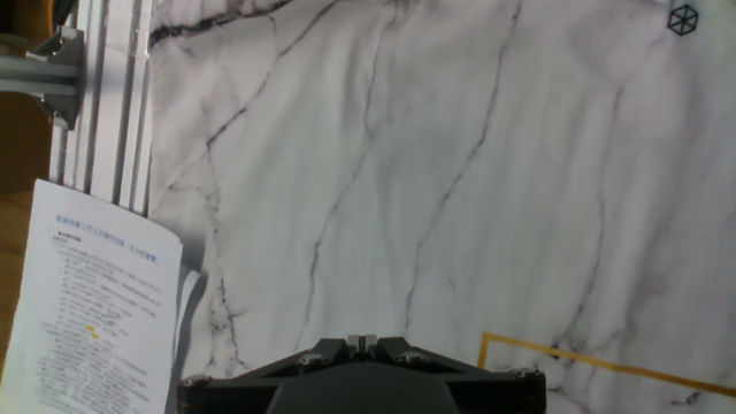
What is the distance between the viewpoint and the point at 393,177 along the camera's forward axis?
1.310 ft

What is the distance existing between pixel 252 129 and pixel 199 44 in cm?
8.6

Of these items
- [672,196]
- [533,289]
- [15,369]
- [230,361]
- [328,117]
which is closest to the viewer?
[672,196]

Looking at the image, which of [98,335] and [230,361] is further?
[98,335]

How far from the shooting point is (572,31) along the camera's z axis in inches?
13.37

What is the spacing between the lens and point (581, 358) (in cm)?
36.2

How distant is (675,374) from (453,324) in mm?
147

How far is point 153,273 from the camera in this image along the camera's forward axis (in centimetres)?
49.6

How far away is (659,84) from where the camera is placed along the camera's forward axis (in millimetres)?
325

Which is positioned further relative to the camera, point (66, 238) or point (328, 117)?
point (66, 238)

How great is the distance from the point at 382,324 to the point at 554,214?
0.159m

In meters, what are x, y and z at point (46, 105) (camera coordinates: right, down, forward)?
(-0.317, -0.094, 0.510)

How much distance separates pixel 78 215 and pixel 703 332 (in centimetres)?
55.1

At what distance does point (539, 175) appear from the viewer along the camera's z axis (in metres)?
0.359

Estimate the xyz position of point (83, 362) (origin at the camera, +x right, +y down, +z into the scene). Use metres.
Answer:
(-0.306, 0.171, 0.556)

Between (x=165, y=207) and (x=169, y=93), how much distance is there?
10.6cm

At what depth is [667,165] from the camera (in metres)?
0.329

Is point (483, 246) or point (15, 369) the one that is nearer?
point (483, 246)

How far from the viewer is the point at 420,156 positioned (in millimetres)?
389

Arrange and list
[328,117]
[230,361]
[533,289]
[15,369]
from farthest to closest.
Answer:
[15,369], [230,361], [328,117], [533,289]

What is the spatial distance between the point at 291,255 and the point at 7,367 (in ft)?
1.315

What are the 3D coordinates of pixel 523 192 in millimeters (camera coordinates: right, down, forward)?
(107, -6, 364)

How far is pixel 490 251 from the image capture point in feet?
1.239
